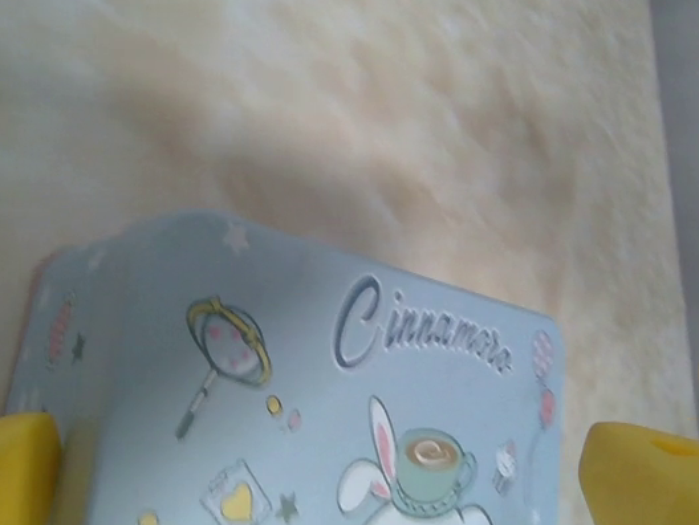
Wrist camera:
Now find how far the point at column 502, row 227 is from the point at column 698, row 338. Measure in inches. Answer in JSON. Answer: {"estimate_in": 20.1}
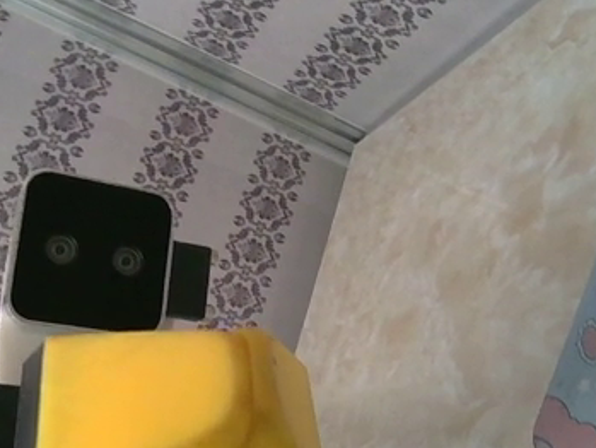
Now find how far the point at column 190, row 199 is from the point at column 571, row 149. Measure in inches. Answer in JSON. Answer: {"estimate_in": 18.8}
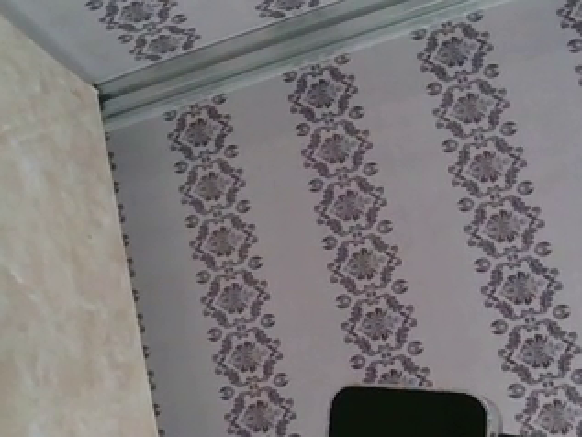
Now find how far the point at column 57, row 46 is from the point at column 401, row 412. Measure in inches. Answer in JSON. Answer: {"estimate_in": 23.2}
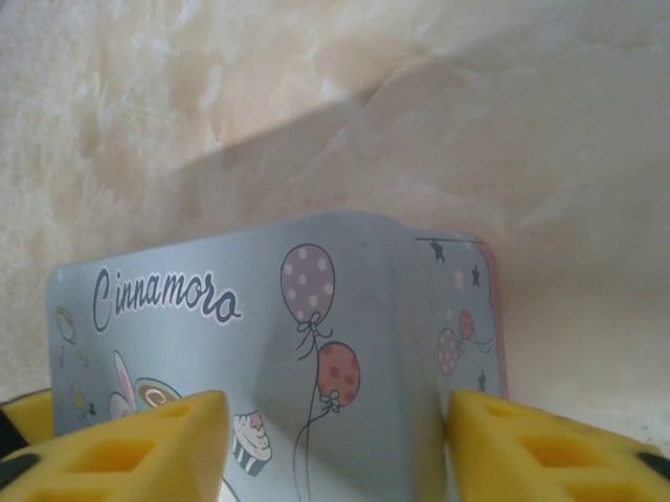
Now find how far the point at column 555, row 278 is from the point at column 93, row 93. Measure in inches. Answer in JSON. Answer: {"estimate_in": 13.5}
